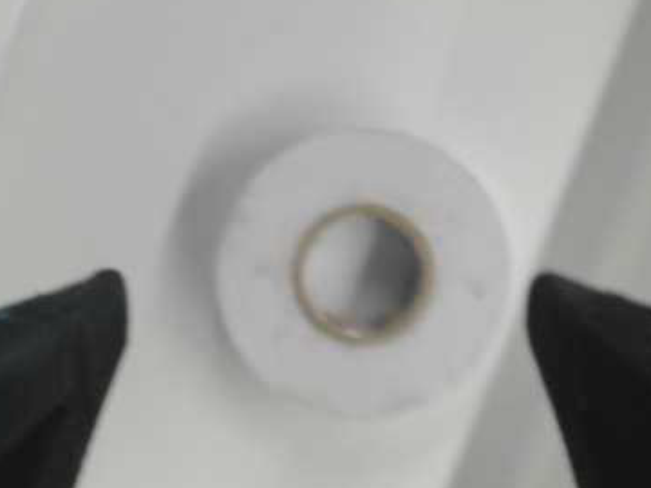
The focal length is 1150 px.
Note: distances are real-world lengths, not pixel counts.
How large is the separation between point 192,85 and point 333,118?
40mm

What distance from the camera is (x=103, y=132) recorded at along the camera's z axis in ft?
1.041

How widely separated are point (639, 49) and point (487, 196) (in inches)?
2.56

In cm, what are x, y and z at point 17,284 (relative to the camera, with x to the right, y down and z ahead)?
(-8.5, 1.1, 31.7)

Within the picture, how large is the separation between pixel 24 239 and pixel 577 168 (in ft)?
0.508

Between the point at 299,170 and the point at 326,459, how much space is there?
0.271 feet

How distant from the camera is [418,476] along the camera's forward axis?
321 mm

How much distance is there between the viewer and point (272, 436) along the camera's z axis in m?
0.320

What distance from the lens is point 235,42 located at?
31.8 cm

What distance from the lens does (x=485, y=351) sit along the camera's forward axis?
322 mm

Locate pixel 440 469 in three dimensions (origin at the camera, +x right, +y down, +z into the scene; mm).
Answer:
(32, 63, 321)

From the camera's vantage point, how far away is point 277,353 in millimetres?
301

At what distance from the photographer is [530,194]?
32.1cm

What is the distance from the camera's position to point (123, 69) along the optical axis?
1.041 feet

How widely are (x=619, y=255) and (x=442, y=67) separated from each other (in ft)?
0.233

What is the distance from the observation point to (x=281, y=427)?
1.051ft

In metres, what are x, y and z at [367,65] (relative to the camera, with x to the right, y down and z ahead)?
(0.012, -0.049, 0.319)

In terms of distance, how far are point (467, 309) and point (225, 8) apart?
0.106 metres
